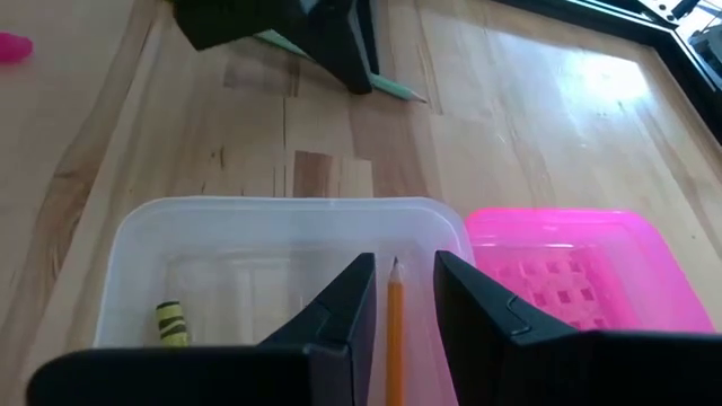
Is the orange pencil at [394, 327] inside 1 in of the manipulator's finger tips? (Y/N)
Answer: N
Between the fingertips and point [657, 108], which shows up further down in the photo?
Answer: the fingertips
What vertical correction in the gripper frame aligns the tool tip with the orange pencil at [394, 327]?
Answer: 2.0 in down
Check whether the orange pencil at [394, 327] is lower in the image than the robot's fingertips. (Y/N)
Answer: Y
